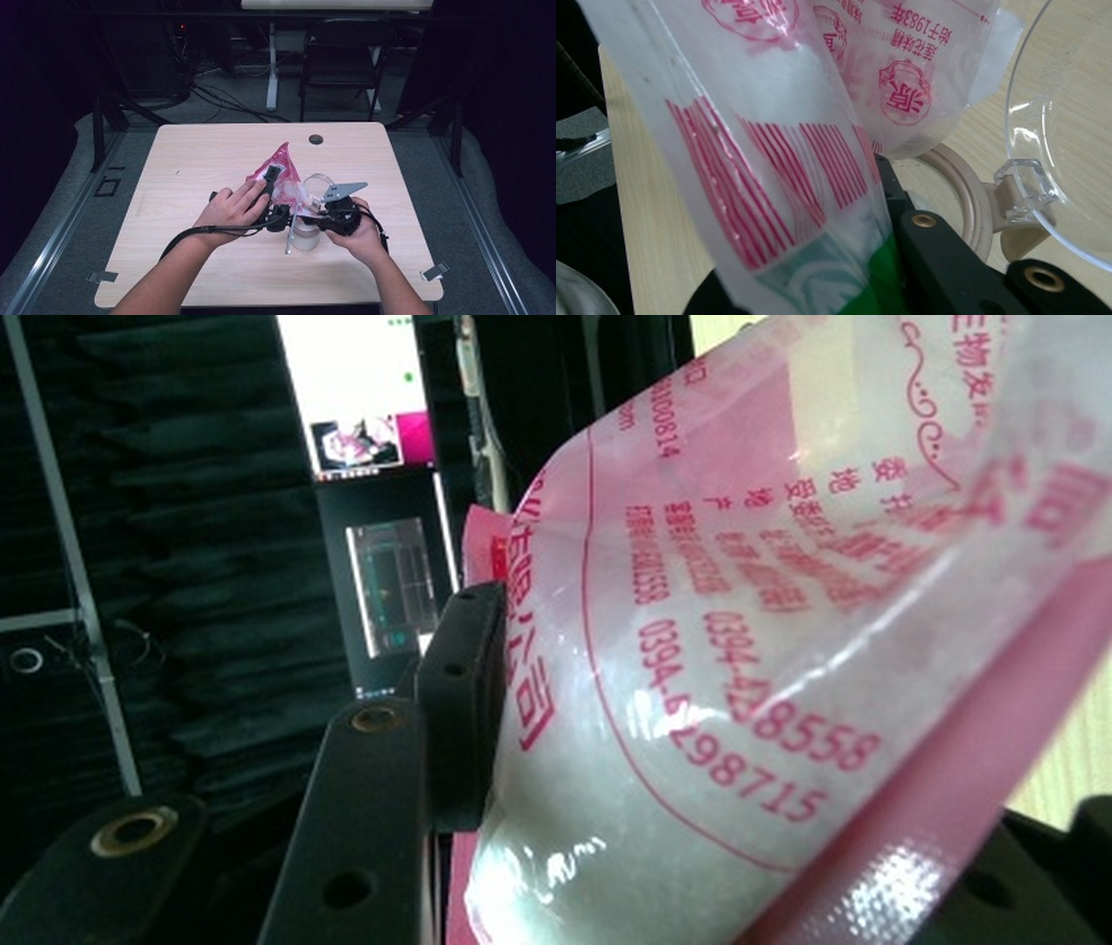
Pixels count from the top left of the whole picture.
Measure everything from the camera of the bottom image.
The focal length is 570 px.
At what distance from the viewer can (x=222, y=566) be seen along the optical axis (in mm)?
2159

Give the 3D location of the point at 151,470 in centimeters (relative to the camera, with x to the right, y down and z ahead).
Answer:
(-150.6, -59.3, 209.8)

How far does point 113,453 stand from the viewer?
6.811 feet

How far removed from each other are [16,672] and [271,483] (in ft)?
3.881

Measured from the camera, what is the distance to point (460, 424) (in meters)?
1.847

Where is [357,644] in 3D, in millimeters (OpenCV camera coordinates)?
(-642, 45, 1845)

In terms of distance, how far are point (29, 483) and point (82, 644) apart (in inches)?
23.64

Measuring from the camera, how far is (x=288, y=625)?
220.3cm

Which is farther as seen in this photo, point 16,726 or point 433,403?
point 16,726

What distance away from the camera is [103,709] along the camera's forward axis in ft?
7.114

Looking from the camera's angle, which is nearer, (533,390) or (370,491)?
(533,390)

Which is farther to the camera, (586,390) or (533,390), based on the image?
(586,390)

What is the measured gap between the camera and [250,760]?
2245 mm

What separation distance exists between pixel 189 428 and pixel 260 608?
2.297 ft

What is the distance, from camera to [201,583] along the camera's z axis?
2.160 meters

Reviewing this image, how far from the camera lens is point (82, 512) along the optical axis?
2.086 m

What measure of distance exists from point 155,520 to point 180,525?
0.273ft
